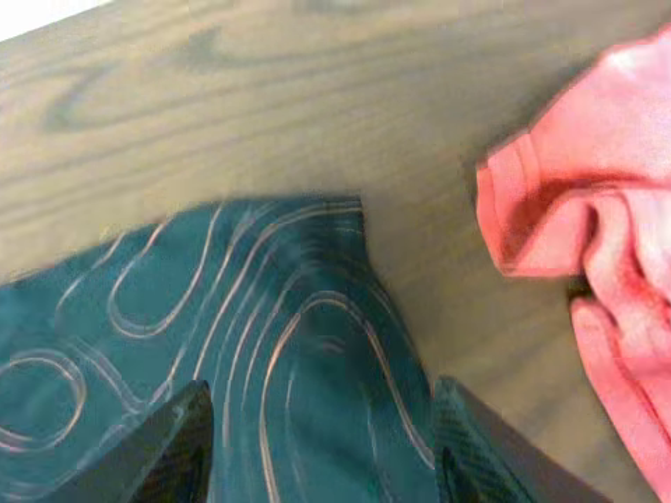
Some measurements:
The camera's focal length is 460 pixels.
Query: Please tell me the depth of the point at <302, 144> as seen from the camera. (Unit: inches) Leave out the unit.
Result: 9.4
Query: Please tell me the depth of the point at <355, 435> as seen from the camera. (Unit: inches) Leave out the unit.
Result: 7.2
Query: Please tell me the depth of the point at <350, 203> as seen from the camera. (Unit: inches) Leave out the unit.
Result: 8.7
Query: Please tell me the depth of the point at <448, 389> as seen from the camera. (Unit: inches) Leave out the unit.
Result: 3.4
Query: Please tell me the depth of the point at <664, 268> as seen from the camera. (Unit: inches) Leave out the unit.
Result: 6.3
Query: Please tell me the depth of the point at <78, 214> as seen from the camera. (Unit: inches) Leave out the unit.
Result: 9.5
